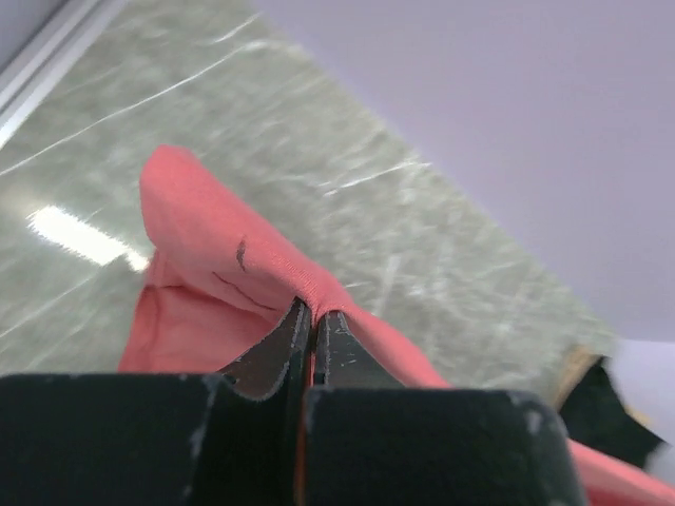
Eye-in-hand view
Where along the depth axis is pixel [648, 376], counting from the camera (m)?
Pixel [648, 376] sits about 0.874 m away.
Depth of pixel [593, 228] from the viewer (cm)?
Maybe 65.6 cm.
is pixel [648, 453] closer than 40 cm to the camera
no
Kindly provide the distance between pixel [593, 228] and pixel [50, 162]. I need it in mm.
About 745 mm, straight-line.
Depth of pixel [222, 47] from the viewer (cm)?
It's 51.5 cm away.
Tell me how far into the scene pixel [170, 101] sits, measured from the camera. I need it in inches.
I'd estimate 18.8 in.
